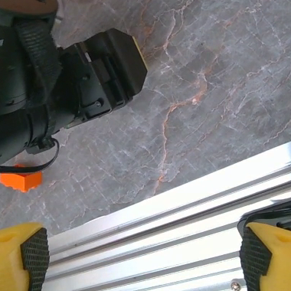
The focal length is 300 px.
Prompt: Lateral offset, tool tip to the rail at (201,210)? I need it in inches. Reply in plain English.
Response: The TCP must translate sideways to align with the rail at (201,210), by 2.5 inches right.

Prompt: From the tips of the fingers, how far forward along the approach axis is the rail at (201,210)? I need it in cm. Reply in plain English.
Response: The along-axis distance from the fingertips to the rail at (201,210) works out to 18.0 centimetres.

